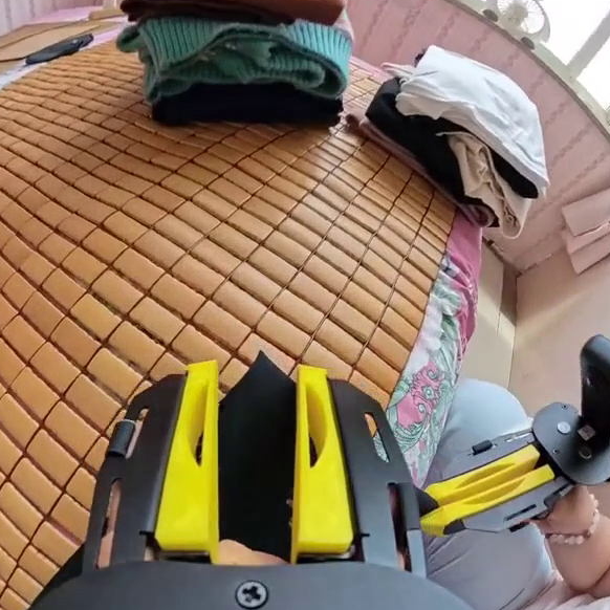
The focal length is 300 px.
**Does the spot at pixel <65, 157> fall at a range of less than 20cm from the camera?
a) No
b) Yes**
a

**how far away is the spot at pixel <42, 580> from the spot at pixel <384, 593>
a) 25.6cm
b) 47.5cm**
a

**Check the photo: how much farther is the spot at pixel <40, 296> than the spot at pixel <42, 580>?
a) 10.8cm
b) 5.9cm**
a

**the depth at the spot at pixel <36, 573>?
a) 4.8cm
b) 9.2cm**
b

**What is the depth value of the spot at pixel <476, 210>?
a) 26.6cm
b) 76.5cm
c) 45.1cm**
c

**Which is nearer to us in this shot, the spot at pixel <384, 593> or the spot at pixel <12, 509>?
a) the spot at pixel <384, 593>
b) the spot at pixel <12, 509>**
a

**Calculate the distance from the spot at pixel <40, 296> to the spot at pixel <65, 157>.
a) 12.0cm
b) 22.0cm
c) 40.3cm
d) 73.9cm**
b

